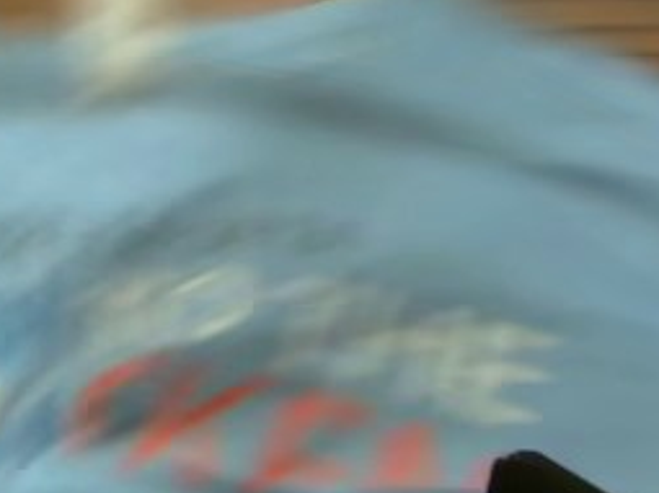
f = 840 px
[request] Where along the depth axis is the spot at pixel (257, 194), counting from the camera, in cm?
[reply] approximately 33.5 centimetres
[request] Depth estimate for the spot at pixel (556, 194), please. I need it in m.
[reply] approximately 0.340 metres
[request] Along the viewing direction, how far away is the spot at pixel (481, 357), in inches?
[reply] approximately 13.8 inches
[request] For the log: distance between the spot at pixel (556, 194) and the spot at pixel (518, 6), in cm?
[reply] approximately 7.3 centimetres
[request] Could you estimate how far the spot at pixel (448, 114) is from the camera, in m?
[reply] approximately 0.333 metres
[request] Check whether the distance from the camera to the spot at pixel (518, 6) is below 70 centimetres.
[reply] yes
